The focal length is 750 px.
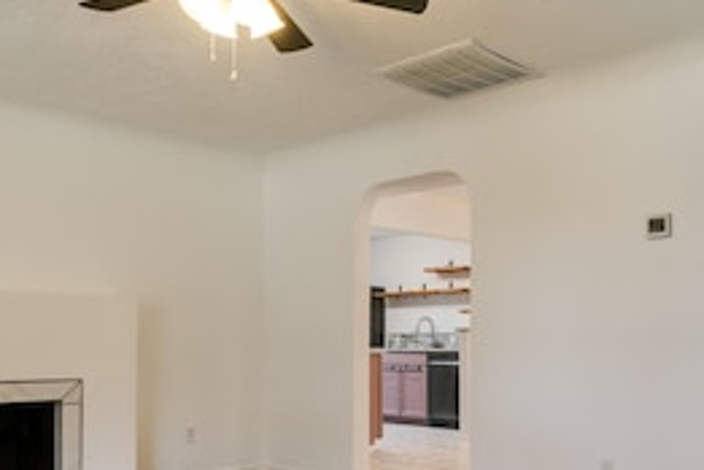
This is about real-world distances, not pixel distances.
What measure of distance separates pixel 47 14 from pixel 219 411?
323 centimetres

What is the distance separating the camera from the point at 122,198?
18.9 ft

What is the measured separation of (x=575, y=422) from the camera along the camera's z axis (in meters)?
3.98

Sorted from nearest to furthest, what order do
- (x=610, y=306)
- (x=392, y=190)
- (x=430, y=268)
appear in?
(x=610, y=306) → (x=392, y=190) → (x=430, y=268)

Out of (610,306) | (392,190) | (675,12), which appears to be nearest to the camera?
(675,12)

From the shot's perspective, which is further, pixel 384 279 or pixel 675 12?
pixel 384 279

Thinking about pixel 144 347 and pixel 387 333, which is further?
pixel 387 333

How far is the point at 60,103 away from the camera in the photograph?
5312mm

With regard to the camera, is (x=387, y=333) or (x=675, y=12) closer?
(x=675, y=12)

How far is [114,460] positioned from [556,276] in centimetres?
315

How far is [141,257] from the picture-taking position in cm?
582

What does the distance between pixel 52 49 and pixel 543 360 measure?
121 inches

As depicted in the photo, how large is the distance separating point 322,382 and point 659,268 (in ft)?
9.43

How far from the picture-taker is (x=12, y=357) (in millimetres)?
4892

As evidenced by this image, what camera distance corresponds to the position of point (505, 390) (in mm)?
4388

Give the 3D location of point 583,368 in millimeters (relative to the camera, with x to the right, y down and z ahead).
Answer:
(1314, 752, 3990)

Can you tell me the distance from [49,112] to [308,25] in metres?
2.45

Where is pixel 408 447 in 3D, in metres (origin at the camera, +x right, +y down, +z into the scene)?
(0.60, 2.17, 7.42)

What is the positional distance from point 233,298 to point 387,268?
4.93 m

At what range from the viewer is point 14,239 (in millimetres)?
5334

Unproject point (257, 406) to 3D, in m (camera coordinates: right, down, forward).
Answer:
(-0.73, 1.43, 6.22)

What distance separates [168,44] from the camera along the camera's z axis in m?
4.17

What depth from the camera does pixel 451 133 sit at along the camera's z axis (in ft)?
16.2
